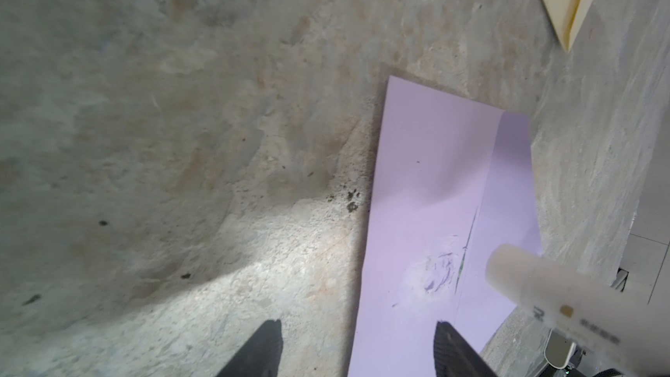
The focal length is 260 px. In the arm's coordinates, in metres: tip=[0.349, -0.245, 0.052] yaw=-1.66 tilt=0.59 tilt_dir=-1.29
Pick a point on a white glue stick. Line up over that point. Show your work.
White glue stick: pixel (656, 346)
Where the gripper would land: (307, 271)
Error right in the picture ≈ 0.073 m
Error up in the picture ≈ 0.007 m, ignoring height (the point only appears below the landing spot because of the viewpoint)
Picture right, in the arm's axes = (cos(yaw), sin(yaw)) = (cos(-1.66), sin(-1.66)) = (-0.089, -0.996)
Picture up, in the arm's axes = (-sin(yaw), cos(yaw)) = (0.996, -0.089)
Move = error right · picture right + error up · picture up = 0.073 · (-0.089, -0.996) + 0.007 · (0.996, -0.089) = (0.000, -0.073) m
Target = tip + move = (0.349, -0.245) + (0.000, -0.073) = (0.349, -0.318) m
Length of the move = √(0.000² + (-0.073)²) = 0.073 m
Lined up before the move (within 0.02 m)? 0.073 ≥ 0.02, so no
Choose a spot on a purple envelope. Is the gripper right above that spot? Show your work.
Purple envelope: pixel (453, 191)
Where the gripper would land: (307, 271)
Error right in the picture ≈ 0.102 m
Error up in the picture ≈ 0.023 m
Picture right, in the arm's axes = (cos(yaw), sin(yaw)) = (cos(-1.66), sin(-1.66)) = (-0.089, -0.996)
Picture up, in the arm's axes = (-sin(yaw), cos(yaw)) = (0.996, -0.089)
Move = error right · picture right + error up · picture up = 0.102 · (-0.089, -0.996) + 0.023 · (0.996, -0.089) = (0.014, -0.104) m
Target = tip + move = (0.349, -0.245) + (0.014, -0.104) = (0.363, -0.349) m
Length of the move = √(0.014² + (-0.104)²) = 0.105 m
Lined up (within 0.02 m)? 0.105 ≥ 0.02, so no
